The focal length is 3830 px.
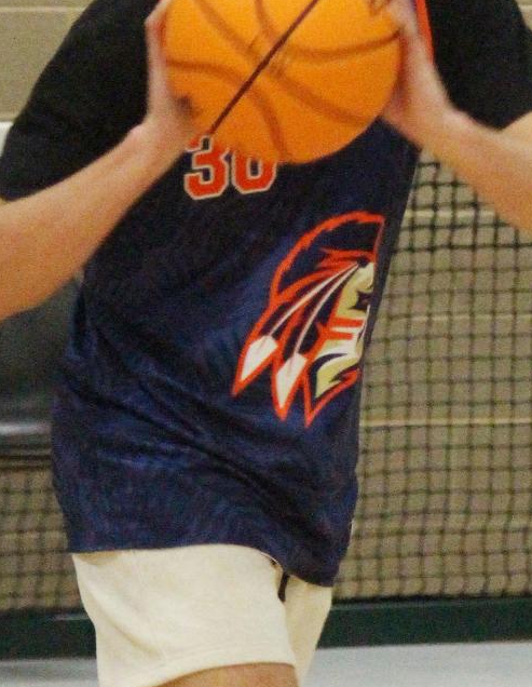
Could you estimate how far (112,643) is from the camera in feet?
14.3

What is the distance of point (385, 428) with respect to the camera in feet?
39.0

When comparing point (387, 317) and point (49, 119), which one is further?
point (387, 317)

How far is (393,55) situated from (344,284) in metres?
0.47

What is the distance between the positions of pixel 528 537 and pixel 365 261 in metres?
7.53

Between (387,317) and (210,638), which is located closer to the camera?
(210,638)

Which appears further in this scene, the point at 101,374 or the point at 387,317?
the point at 387,317

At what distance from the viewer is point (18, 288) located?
426cm

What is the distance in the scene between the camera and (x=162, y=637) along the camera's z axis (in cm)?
420

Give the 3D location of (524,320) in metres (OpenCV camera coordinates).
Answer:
(0.81, -0.07, 11.96)

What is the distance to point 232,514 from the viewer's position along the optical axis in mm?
4302

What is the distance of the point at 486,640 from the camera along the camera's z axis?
11552 millimetres

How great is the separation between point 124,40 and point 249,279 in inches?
12.5

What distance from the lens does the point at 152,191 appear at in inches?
176

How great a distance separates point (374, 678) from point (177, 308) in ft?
20.0

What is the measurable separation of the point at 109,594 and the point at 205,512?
0.17 metres

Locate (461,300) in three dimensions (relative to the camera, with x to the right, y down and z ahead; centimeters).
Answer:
(61, -13, 1194)

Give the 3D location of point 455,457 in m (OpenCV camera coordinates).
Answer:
(0.59, 0.35, 11.94)

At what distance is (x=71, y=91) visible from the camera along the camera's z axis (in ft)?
14.6

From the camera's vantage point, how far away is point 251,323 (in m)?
4.38

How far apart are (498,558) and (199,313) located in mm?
7661
